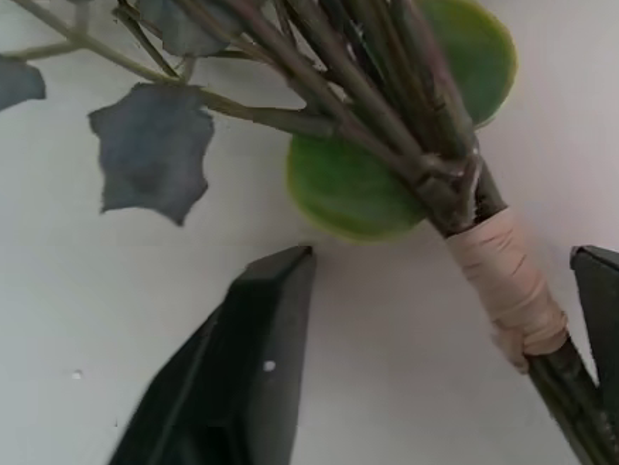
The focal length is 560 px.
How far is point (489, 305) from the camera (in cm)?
9.7
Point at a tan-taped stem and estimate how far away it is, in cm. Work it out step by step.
Position in the image: (500, 279)
Opposite edges: (483, 306), (544, 276)
Size in pixels = √((544 - 483)² + (306 - 276)²) = 68 px
Actual size ≈ 1.2 cm
Distance from the camera = focal length · actual size / size in pixels = 560 · 1.2 / 68 = 9.9 cm
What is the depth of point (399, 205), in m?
0.10
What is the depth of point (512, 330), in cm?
9.7
